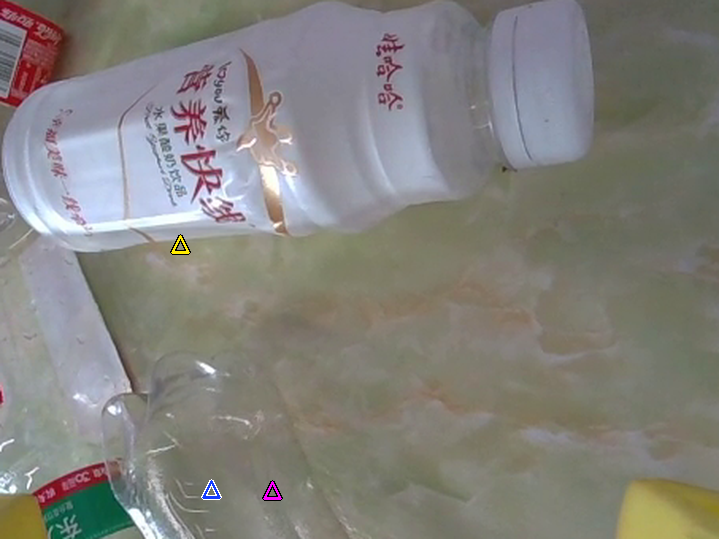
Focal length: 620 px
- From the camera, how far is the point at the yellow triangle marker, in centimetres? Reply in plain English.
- 26.4 cm from the camera.
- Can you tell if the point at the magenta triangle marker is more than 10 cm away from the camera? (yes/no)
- yes
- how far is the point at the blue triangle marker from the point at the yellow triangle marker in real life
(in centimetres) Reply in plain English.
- Around 11.0 cm, point to point.
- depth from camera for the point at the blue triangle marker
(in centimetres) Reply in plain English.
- Approximately 19.8 cm.
